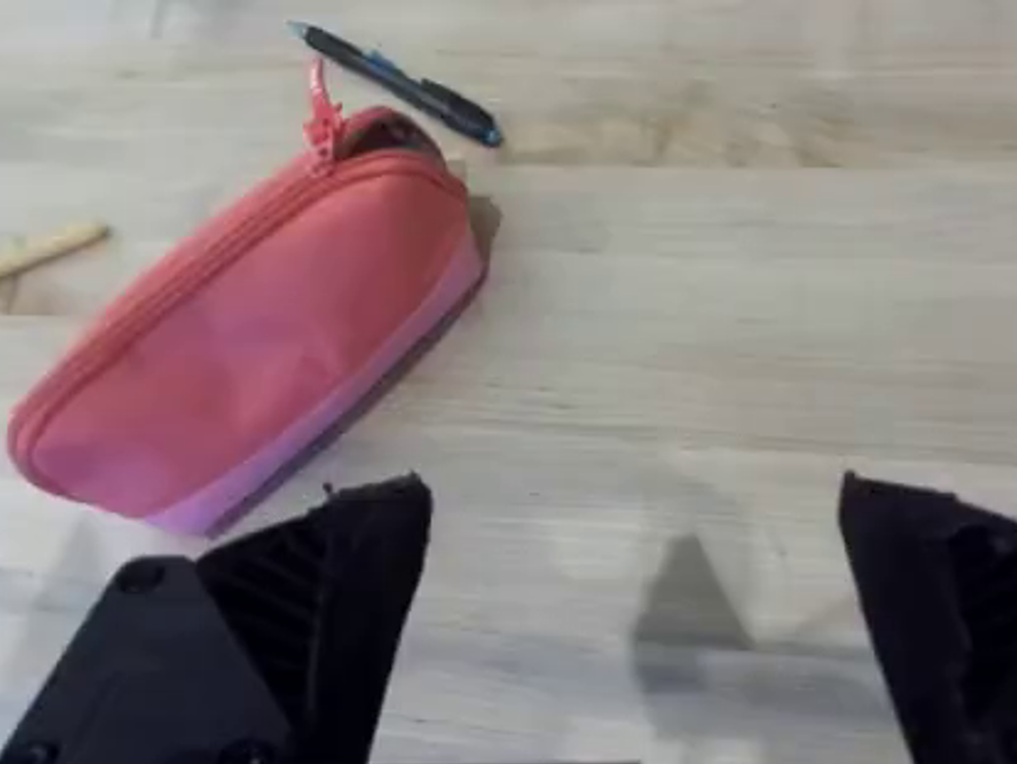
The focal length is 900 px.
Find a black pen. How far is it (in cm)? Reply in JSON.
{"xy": [466, 119], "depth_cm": 45.7}
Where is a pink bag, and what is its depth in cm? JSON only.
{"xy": [281, 309], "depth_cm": 37.8}
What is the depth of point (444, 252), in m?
0.410
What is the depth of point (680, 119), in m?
0.444
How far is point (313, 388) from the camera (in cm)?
39.9
